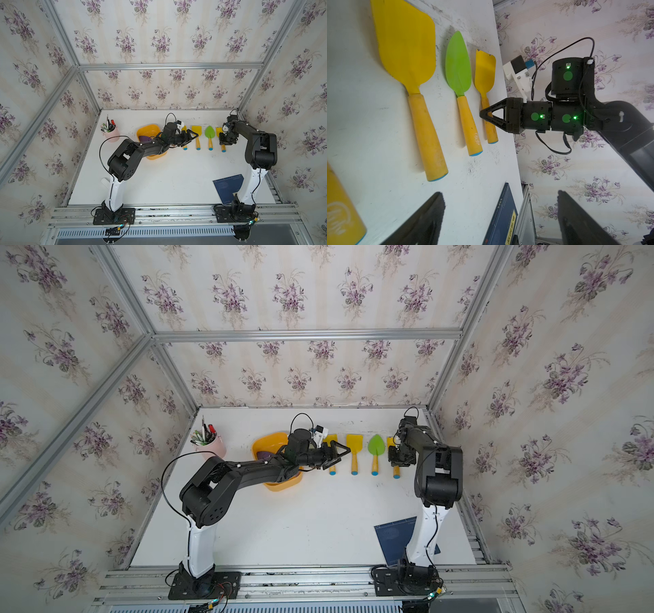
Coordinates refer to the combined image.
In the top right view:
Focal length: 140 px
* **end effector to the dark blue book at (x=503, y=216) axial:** 16 cm
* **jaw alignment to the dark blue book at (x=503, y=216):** left 0 cm, down 29 cm
